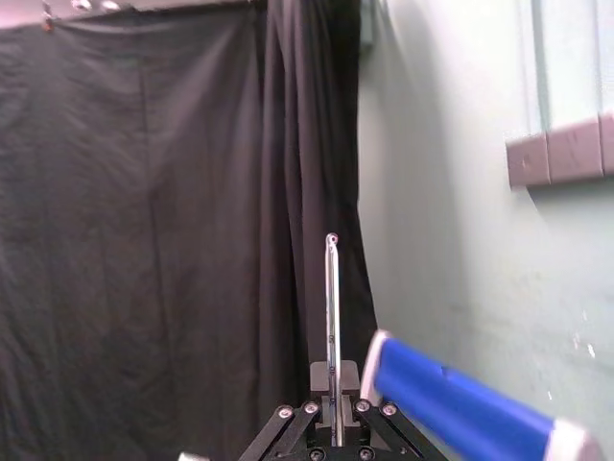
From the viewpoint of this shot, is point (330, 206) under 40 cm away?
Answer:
No
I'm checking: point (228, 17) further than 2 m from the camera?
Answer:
No
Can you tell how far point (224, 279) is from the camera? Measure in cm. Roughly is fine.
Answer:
118
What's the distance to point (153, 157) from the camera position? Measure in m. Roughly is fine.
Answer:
1.20
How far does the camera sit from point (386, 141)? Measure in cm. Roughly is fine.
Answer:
121
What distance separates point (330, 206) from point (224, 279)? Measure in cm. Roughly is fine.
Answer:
42
